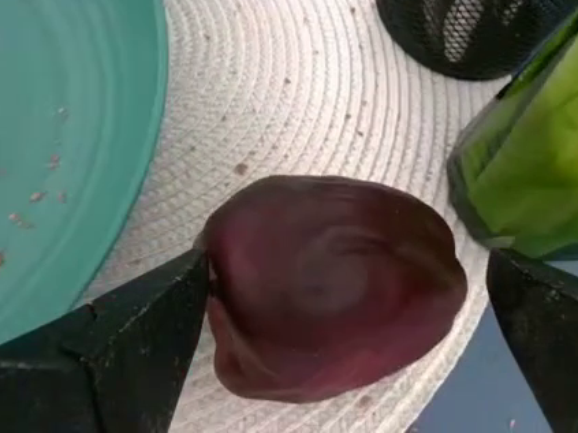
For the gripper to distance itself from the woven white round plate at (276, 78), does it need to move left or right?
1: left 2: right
2
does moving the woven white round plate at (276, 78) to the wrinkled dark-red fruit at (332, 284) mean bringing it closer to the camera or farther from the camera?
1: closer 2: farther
1
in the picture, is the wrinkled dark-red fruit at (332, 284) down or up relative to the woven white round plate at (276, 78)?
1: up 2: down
2
